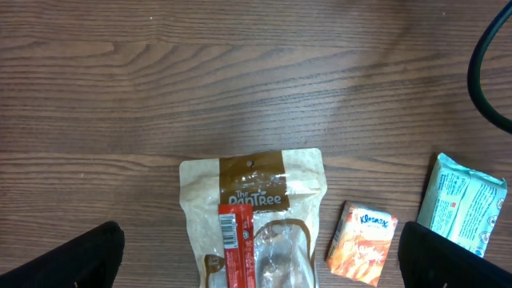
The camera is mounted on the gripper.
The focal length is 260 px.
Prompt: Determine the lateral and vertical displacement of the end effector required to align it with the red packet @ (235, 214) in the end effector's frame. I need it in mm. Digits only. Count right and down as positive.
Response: [-20, 100]

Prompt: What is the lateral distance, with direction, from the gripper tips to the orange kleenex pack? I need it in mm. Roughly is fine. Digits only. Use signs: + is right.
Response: 113

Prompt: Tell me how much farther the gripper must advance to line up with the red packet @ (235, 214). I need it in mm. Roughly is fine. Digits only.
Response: 127

